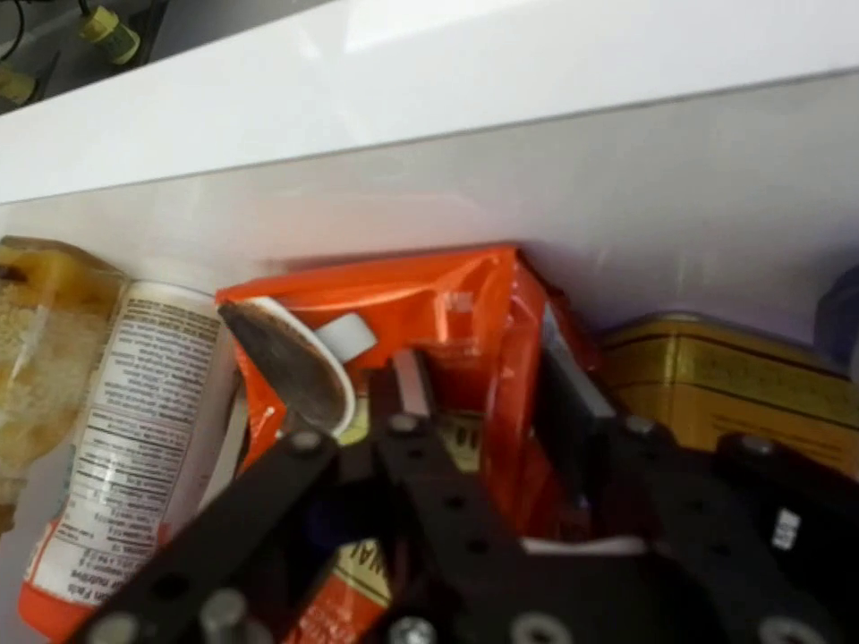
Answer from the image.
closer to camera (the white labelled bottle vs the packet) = packet
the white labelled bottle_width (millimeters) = 53
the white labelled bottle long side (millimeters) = 126
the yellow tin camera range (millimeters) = 167
